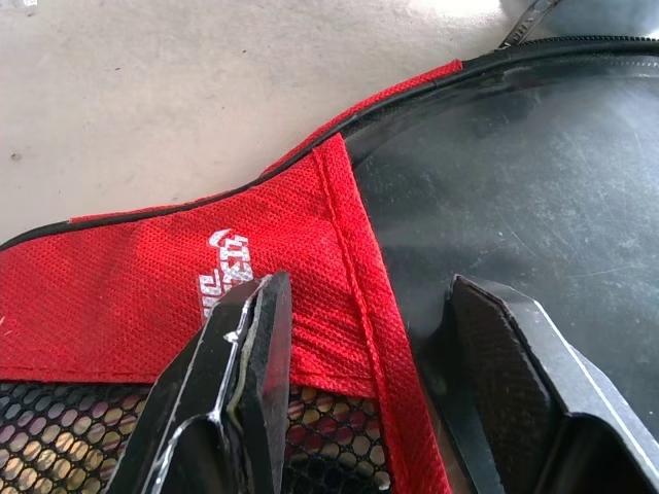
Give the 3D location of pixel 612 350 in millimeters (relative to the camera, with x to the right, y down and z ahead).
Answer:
(70, 25, 98)

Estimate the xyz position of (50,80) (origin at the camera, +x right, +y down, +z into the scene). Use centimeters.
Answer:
(-11.1, -6.8, 16.3)

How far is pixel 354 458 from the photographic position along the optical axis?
0.297ft

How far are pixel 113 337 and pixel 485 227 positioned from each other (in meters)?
0.101

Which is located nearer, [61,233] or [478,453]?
[478,453]

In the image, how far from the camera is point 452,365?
0.098 metres

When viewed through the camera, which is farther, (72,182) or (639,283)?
(72,182)

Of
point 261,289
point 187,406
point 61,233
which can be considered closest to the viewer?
point 187,406

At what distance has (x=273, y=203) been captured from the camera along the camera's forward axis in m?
0.114

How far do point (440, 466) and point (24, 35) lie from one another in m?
0.227

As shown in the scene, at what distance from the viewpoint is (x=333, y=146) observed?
4.62 inches

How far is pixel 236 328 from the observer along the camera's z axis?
0.070 m

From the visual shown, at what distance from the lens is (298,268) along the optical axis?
102 millimetres

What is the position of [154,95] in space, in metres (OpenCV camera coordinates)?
(-0.066, -0.059, 0.158)

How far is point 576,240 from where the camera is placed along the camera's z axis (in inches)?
4.26

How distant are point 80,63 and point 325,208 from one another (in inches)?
5.30

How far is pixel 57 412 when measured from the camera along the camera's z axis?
0.334 feet

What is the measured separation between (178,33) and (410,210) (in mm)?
131

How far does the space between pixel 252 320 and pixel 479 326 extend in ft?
0.148

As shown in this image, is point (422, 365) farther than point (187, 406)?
Yes

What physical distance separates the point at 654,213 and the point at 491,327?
0.073m

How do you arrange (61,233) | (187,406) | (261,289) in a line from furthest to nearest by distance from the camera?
(61,233) → (261,289) → (187,406)

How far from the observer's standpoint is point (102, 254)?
11.4 centimetres
